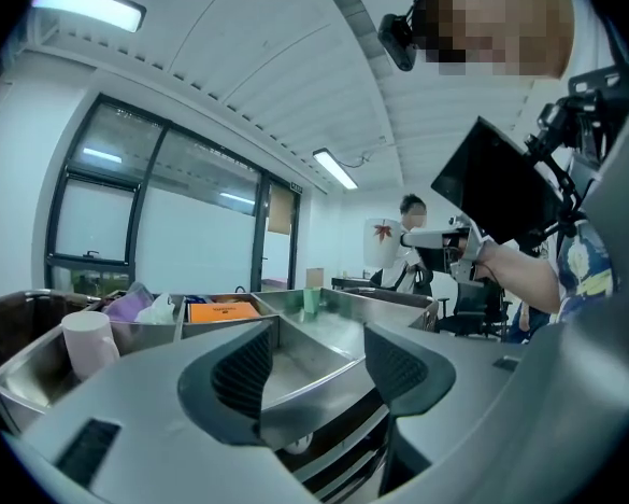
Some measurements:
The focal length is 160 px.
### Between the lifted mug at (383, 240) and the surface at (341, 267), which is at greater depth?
The surface at (341, 267)

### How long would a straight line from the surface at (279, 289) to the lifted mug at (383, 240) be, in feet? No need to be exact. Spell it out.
Ten feet

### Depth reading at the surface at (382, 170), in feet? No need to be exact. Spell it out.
Nine feet

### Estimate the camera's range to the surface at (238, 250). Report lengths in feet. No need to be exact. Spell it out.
Eight feet

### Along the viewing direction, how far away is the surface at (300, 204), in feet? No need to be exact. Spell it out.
Eleven feet

